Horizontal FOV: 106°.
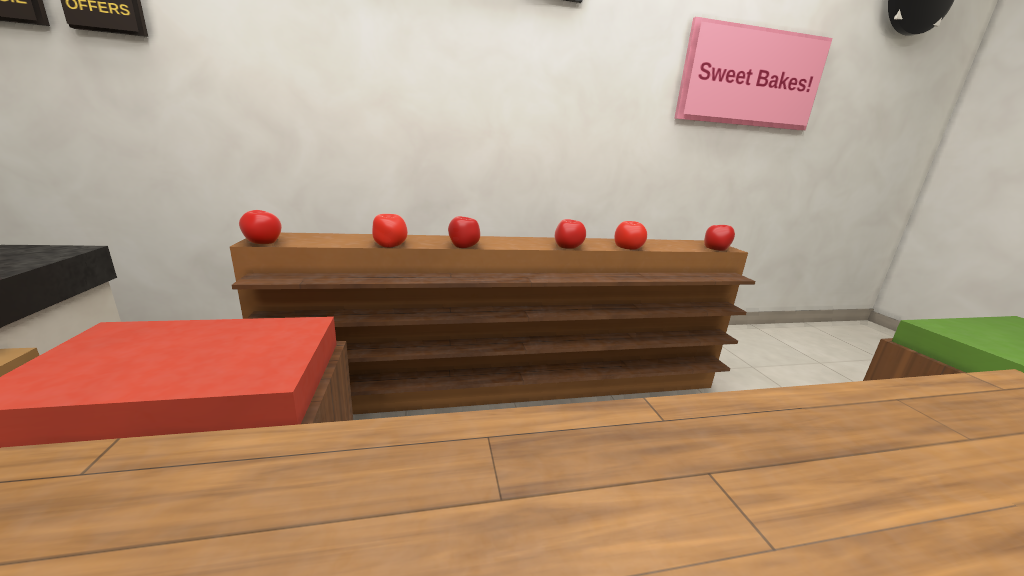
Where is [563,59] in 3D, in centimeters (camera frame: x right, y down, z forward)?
(33.1, -146.6, 248.2)

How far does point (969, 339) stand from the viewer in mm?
1791

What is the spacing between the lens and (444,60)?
7.710 feet

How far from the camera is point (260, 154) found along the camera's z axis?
2323 millimetres

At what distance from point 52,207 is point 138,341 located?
1858mm

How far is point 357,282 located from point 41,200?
210.6 centimetres

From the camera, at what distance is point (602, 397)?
7.614ft

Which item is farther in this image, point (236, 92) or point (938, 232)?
point (938, 232)

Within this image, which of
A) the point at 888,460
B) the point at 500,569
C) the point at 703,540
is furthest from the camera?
the point at 888,460

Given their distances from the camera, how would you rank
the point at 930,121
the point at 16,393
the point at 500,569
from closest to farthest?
1. the point at 500,569
2. the point at 16,393
3. the point at 930,121

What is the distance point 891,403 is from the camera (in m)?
0.921

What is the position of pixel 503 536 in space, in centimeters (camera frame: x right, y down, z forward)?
(-1.2, 34.8, 54.2)

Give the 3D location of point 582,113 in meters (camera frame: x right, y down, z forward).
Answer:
(0.478, -1.182, 2.620)

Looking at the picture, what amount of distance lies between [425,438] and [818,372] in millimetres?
3150

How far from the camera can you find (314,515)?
0.554 m

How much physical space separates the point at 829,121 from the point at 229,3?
4.101 meters

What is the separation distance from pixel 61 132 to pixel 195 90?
2.399 ft

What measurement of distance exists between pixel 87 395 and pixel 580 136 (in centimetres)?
264.1

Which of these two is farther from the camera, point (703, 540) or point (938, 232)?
point (938, 232)

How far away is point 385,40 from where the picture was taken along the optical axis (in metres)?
2.255

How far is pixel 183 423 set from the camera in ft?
3.265

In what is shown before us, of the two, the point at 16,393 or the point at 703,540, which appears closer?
the point at 703,540

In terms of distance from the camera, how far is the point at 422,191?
258.2cm
